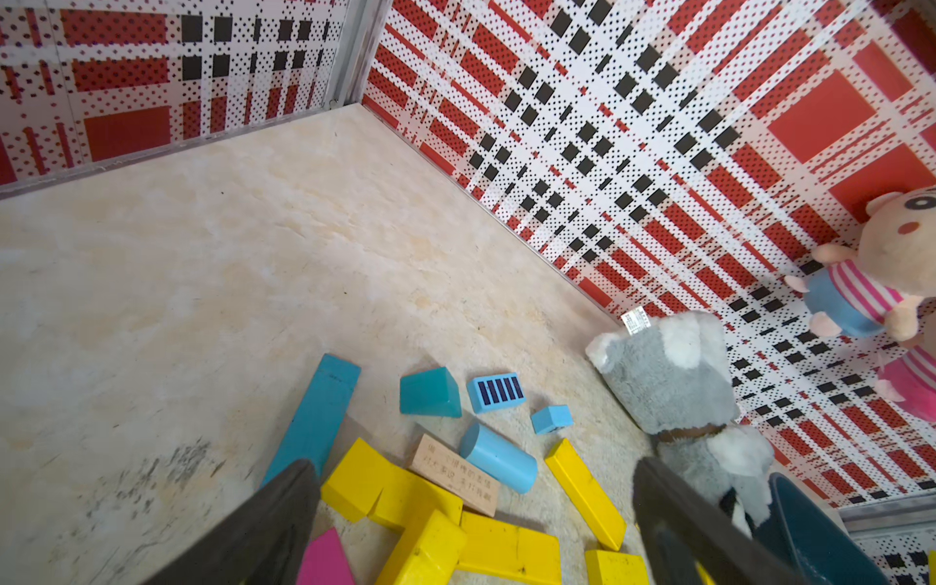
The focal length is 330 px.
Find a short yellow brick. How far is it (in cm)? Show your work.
Pixel: (352, 488)
Edges: (337, 466), (378, 497)
Size in pixels = sqrt((378 - 337)^2 + (497 - 466)^2) = 51 px
Physical size: about 3.0 cm
Depth = focal length * physical size / size in pixels = 330 * 3.0 / 51 = 19.4 cm
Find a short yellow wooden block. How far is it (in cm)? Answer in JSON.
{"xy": [586, 494], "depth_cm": 30.7}
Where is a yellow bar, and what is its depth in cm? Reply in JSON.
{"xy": [424, 557], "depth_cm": 18.6}
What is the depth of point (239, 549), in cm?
6.6
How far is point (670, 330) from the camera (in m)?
0.382
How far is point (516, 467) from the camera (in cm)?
26.7
